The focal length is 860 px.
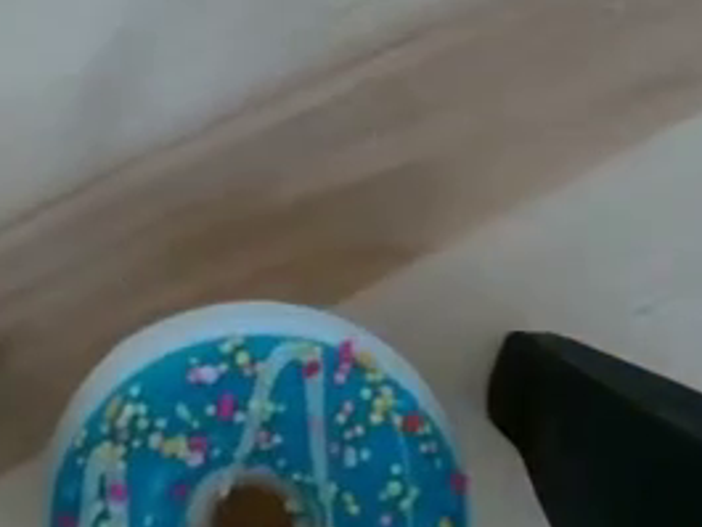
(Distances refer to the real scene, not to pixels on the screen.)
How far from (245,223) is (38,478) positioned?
40 mm

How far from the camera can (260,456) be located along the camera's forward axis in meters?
0.09

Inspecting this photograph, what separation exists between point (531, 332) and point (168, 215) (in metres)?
0.05

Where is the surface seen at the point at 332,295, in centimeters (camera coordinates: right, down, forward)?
(-0.3, 0.4, 10.7)

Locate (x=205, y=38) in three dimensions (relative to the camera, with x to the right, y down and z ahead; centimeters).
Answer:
(-1.8, -2.7, 10.2)

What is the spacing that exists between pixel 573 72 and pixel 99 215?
6.0 cm

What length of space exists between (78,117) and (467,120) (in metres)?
0.05

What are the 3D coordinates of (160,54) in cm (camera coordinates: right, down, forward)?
(-2.3, -2.5, 10.1)

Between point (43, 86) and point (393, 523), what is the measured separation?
6.4cm

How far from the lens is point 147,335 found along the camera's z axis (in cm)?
9.5

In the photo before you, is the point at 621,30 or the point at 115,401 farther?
the point at 621,30

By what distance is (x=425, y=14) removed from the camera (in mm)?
107

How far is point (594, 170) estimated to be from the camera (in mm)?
112

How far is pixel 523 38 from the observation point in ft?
0.36

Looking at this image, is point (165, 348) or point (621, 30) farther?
point (621, 30)

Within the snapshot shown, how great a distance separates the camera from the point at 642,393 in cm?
9.4

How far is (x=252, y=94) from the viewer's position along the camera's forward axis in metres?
0.10

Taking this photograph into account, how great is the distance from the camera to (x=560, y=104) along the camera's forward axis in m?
0.11

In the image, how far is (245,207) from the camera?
104mm
